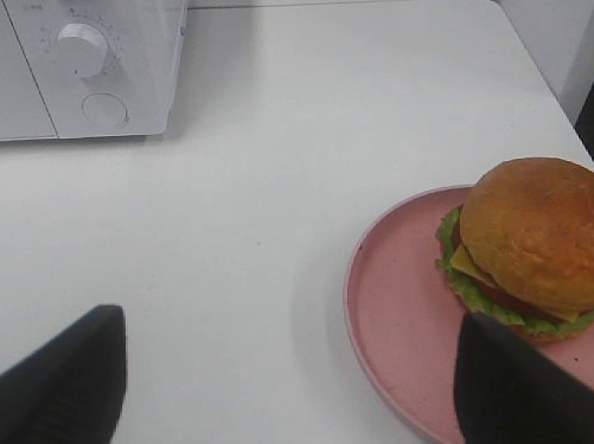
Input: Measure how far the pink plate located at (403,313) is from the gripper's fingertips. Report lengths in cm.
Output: It measures 29.6 centimetres.
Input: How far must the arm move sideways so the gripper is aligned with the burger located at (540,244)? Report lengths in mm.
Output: 142 millimetres right to line up with the burger located at (540,244).
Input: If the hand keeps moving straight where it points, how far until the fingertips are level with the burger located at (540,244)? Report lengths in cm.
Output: Around 20.1 centimetres forward.
